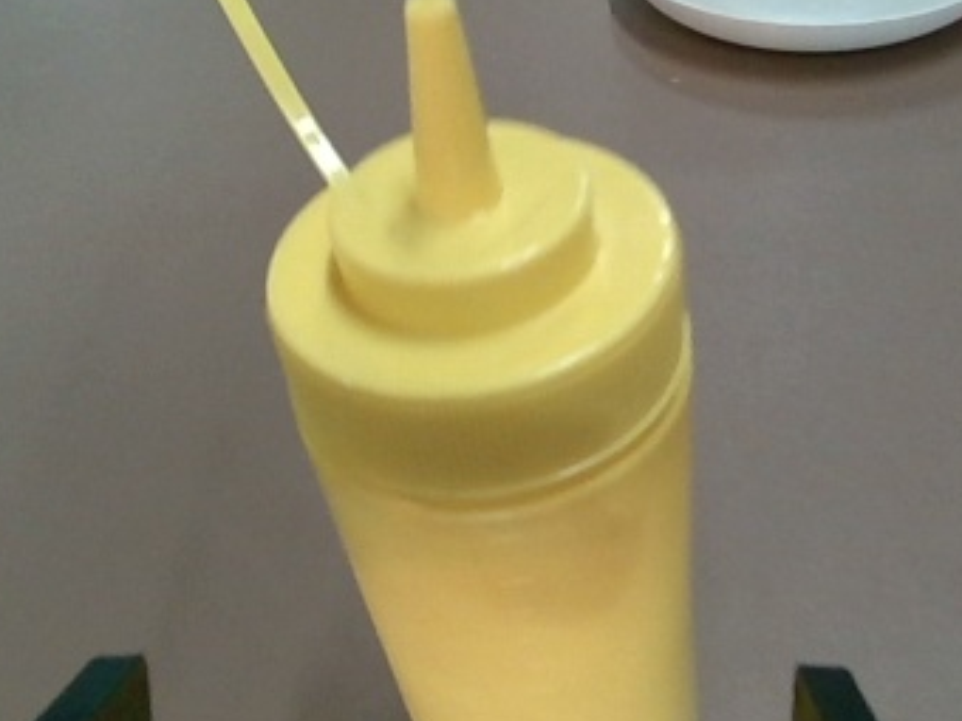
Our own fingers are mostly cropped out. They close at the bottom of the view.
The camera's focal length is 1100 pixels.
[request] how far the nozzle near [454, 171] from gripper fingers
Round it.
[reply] About 8 centimetres
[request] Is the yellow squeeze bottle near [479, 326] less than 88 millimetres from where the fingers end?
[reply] Yes
